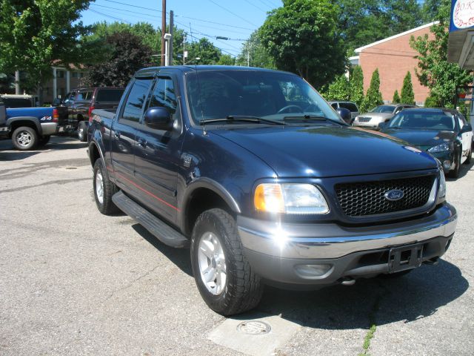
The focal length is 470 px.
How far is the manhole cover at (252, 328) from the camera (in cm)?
348.8
